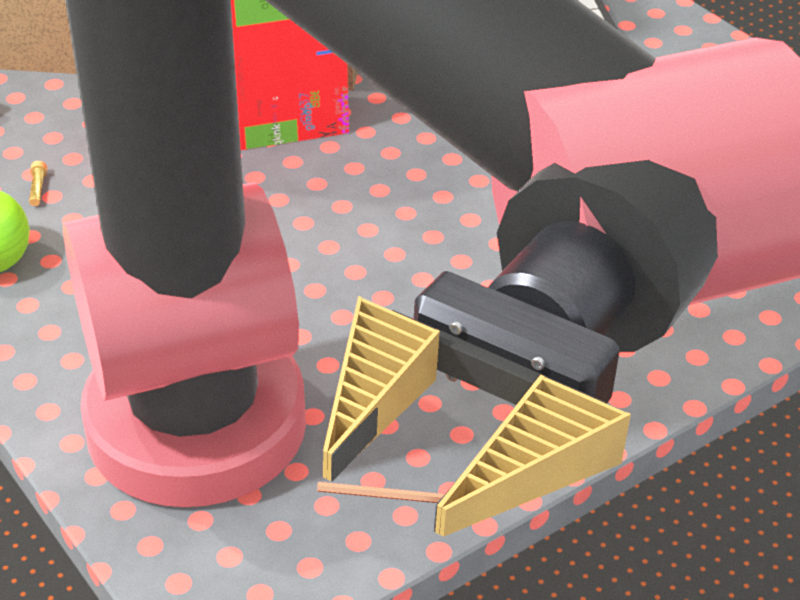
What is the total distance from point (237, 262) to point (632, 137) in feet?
1.074

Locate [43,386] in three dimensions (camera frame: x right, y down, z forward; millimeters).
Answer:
(-234, 57, 1040)

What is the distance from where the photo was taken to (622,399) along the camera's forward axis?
1.030 meters

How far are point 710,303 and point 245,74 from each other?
1.261 feet

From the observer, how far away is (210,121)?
2.657 feet

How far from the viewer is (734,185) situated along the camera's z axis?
628 millimetres

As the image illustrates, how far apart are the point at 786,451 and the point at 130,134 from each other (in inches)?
63.87

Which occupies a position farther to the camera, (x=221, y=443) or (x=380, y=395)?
(x=221, y=443)

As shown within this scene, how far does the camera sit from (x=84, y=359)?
41.71 inches

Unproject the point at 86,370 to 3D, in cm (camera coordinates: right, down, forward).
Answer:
(-20.8, 4.7, 105.1)

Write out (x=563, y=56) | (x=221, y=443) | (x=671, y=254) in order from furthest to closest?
(x=221, y=443) → (x=563, y=56) → (x=671, y=254)

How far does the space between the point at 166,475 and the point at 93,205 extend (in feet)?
1.031

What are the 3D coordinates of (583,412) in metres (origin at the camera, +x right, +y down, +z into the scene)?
(0.063, 0.039, 0.547)

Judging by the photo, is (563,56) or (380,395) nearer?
(380,395)

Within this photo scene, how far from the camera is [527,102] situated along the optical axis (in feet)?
2.110

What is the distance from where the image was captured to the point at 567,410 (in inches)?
21.67

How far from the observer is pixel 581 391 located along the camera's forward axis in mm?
563

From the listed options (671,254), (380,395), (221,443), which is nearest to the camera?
(380,395)

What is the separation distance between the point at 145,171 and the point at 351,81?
1.631 feet

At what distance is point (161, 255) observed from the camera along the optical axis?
859 millimetres

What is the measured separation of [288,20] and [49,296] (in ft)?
0.880

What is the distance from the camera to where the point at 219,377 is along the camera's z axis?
936mm
